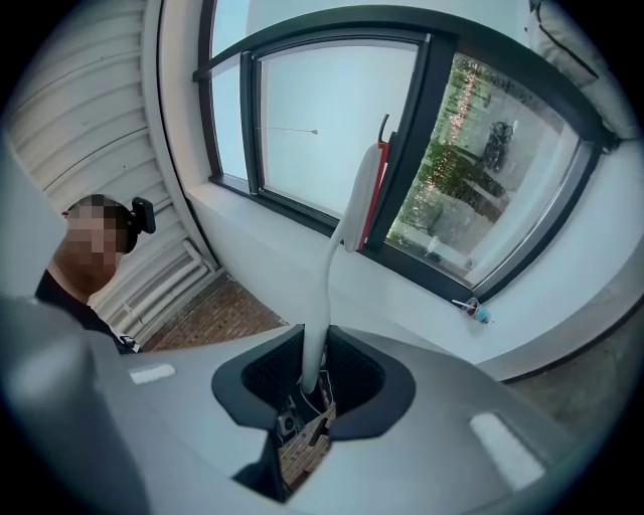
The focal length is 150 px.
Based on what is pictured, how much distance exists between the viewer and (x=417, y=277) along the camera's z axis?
2.132 ft

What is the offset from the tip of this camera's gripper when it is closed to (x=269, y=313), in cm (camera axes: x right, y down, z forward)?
(-60.7, 67.1, 162.2)

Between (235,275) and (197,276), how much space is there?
517 mm

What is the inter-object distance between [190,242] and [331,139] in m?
2.138

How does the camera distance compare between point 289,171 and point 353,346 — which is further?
point 289,171

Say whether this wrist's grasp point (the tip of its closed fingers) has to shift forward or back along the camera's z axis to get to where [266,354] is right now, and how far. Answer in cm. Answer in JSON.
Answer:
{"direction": "back", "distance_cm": 4.1}

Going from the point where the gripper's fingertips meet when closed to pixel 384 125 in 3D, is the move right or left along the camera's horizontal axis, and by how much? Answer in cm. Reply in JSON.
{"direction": "right", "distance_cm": 25.0}

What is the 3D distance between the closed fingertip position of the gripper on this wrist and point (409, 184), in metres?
0.611

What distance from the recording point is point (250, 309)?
173.8 cm

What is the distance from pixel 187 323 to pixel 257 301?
1.002m

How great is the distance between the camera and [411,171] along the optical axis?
465 millimetres

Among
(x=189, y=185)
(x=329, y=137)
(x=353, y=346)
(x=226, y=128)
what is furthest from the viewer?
(x=189, y=185)

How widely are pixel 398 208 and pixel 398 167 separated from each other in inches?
6.62

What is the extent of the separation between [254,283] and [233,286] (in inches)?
30.26

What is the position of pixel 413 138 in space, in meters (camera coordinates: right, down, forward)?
(0.316, -0.392, 0.391)

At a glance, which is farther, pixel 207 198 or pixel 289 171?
pixel 207 198

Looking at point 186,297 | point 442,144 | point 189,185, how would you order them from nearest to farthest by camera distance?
1. point 442,144
2. point 189,185
3. point 186,297

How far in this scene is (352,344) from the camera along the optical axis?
76mm

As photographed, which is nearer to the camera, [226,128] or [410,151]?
[410,151]

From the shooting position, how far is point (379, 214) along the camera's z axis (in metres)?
0.635

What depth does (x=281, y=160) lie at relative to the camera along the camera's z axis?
2.658 feet

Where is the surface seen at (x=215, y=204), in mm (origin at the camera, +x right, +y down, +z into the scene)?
(-761, -362, 960)

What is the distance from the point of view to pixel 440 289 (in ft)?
2.006

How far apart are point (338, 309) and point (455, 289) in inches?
24.21

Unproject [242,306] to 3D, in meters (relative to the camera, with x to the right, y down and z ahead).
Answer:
(-0.985, 0.666, 1.750)

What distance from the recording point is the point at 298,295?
89.4 centimetres

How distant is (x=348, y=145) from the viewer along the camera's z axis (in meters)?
0.576
